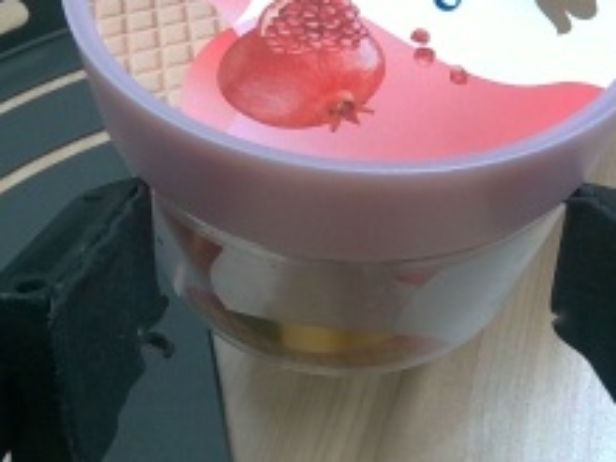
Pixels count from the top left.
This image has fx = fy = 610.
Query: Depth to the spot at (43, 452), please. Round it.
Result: 3 in.
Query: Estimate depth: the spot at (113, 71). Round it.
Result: 3 in.
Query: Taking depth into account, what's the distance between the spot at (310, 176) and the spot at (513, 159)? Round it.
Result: 1 in.
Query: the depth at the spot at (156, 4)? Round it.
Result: 3 in.
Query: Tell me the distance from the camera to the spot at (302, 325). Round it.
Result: 4 in.
